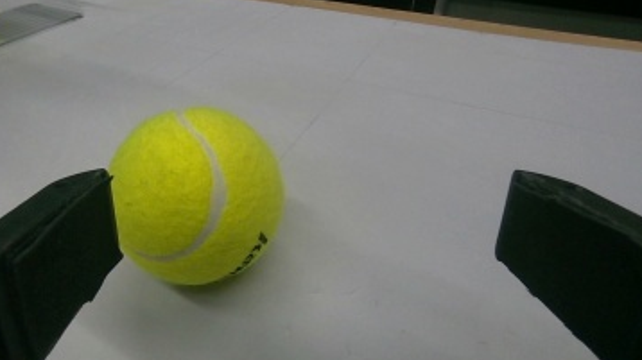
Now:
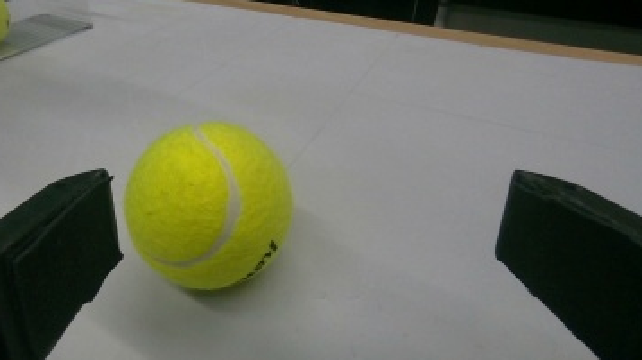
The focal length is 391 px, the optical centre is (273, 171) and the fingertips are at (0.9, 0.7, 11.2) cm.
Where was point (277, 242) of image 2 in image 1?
[266, 234]
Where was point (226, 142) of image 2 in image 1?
[211, 127]
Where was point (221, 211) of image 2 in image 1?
[205, 201]
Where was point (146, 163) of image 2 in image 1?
[125, 151]
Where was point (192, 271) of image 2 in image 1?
[176, 265]
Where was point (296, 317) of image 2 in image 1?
[289, 314]
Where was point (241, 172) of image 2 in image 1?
[226, 160]
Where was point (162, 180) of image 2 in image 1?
[142, 168]
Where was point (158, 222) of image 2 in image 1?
[138, 214]
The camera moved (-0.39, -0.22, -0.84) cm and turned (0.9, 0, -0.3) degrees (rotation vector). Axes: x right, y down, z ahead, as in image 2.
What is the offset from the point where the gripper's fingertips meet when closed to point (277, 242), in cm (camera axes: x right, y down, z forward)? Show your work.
Match in image 1: (266, 234)
Lens distortion: small
With the camera's turn undone = (266, 234) rotated by (-0.9, 0, 0.3) degrees = (266, 240)
Parallax in x = 266 - 277 = -11 px
Pixels from centre = 266 - 273 = -7 px
Depth = (focal length * move right - pixels from centre * move ahead) / parallax = (391 * (-0.39) - (-7) * (-0.84)) / (-11) = (-152.49 - 5.88) / (-11) = -158.37 / (-11) = 14.4 cm
Right of the camera = (x - centre x) * depth / focal length = (277 - 273) * 14.4 / 391 = 0.1 cm
Down from the camera = (y - centre y) * depth / focal length = (242 - 171) * 14.4 / 391 = 2.6 cm
From the fingertips = (right, down, depth) - fingertips = (0.1, 2.6, 14.4) - (0.9, 0.7, 11.2) = (-0.8, 1.9, 3.2) cm
Would the fingertips close on that exact spot? no
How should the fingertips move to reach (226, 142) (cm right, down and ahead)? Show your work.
Match in image 1: (211, 127)
Lens distortion: small
With the camera's turn undone = (211, 127) rotated by (-0.9, 0, 0.3) degrees = (211, 133)
Parallax in x = 211 - 226 = -15 px
Pixels from centre = 211 - 273 = -62 px
Depth = (focal length * move right - pixels from centre * move ahead) / parallax = (391 * (-0.39) - (-62) * (-0.84)) / (-15) = (-152.49 - 52.08) / (-15) = -204.57 / (-15) = 13.6 cm
Right of the camera = (x - centre x) * depth / focal length = (226 - 273) * 13.6 / 391 = -1.6 cm
Down from the camera = (y - centre y) * depth / focal length = (142 - 171) * 13.6 / 391 = -1.0 cm
From the fingertips = (right, down, depth) - fingertips = (-1.6, -1.0, 13.6) - (0.9, 0.7, 11.2) = (-2.5, -1.7, 2.4) cm
Would the fingertips close on that exact spot? no
